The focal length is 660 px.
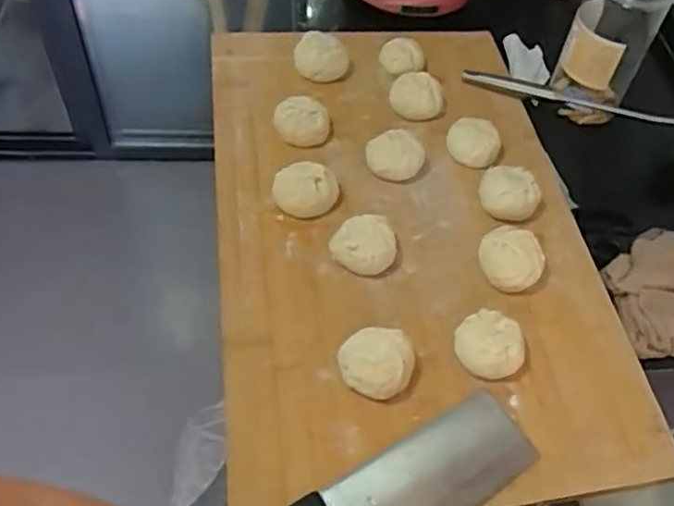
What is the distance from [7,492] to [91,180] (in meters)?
1.447

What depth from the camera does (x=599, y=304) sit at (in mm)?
650

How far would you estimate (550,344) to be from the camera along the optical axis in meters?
0.630

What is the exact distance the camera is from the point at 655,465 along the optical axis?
0.561 m

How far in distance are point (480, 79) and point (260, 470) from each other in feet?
1.814

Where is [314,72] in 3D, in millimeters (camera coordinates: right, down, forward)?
(-27, -231, 836)

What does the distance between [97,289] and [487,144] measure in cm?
136.5

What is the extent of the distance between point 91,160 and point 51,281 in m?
0.343

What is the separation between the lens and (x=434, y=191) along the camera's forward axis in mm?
739

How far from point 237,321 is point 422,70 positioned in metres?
0.412

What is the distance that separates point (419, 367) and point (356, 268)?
120 millimetres

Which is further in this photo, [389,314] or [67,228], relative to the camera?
[67,228]

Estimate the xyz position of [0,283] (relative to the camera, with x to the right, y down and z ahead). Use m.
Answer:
(-0.871, 0.077, 1.803)

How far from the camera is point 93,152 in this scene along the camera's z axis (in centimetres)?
171.2

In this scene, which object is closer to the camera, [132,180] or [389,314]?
[389,314]

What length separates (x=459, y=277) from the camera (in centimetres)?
67.4

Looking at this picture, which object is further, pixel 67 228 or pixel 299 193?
pixel 67 228

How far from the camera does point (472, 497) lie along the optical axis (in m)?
0.539

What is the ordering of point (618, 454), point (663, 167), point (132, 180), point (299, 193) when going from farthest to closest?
point (132, 180) > point (663, 167) > point (299, 193) > point (618, 454)

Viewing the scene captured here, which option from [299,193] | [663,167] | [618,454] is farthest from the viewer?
[663,167]

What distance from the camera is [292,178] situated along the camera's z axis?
700 millimetres

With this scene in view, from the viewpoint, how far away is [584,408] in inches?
23.33

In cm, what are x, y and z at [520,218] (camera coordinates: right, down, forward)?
(20.2, -3.7, 70.1)
